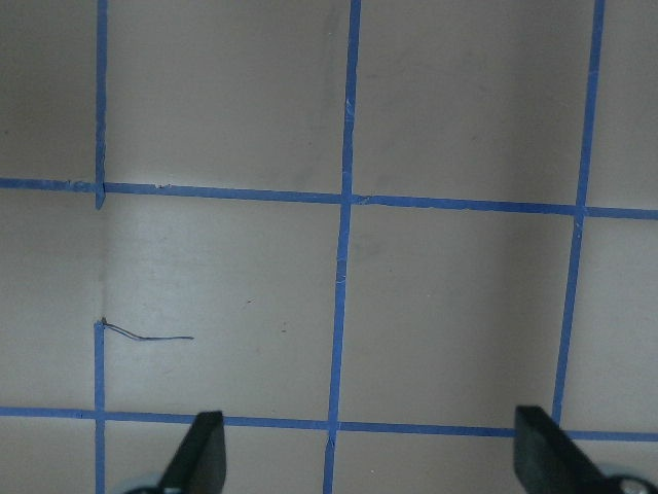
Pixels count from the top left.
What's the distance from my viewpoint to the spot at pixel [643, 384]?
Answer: Roughly 0.513 m
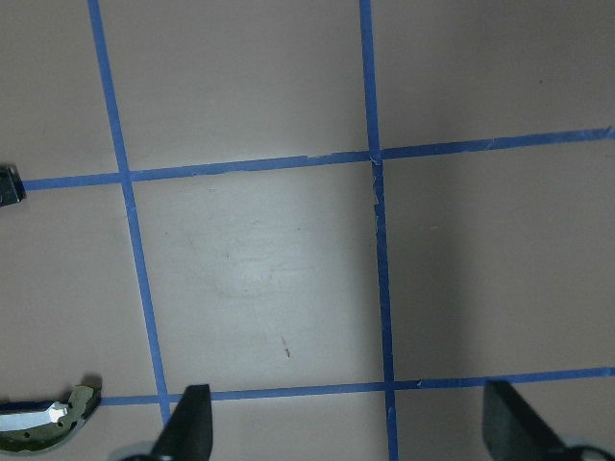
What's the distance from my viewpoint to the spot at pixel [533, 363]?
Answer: Roughly 0.455 m
